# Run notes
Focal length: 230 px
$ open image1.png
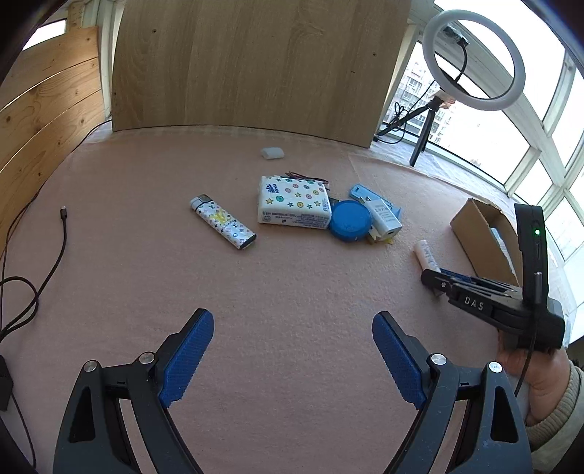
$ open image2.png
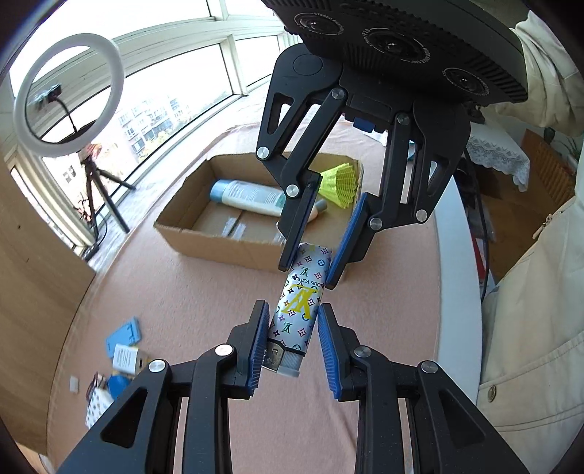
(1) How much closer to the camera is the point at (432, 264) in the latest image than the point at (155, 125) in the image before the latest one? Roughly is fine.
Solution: 0.09 m.
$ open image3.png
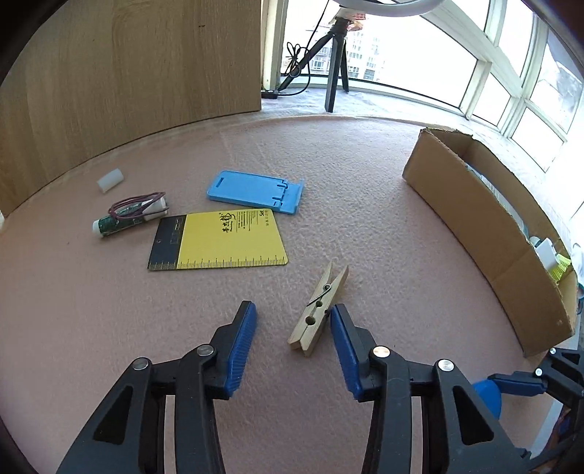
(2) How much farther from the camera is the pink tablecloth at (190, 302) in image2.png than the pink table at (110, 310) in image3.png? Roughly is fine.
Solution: 0.15 m.
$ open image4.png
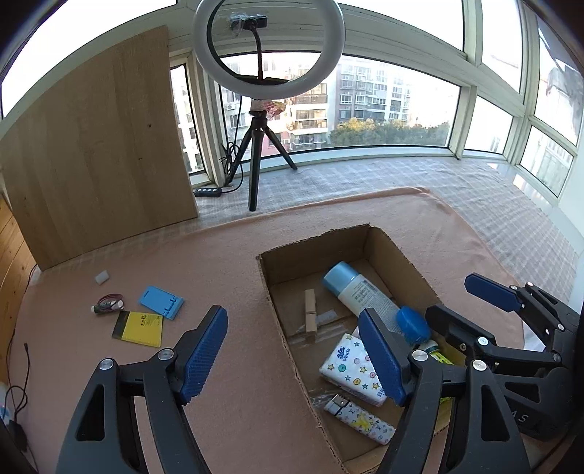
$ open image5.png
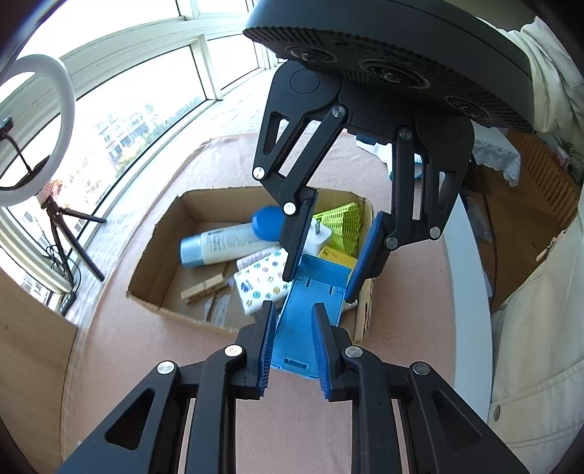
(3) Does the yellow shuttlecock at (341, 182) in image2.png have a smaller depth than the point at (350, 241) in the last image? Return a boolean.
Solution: False
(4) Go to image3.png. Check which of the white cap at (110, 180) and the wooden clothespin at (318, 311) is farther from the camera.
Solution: The white cap.
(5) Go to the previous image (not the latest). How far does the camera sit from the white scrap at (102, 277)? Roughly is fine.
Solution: Around 0.31 m.
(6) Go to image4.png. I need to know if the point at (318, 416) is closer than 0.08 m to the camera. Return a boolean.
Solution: False
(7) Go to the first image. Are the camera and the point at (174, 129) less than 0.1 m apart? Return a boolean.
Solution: False
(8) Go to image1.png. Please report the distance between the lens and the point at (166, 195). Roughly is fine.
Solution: Around 0.23 m.
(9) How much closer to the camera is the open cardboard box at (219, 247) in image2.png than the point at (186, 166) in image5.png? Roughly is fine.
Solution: 0.22 m.
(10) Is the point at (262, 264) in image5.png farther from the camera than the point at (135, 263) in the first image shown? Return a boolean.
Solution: True
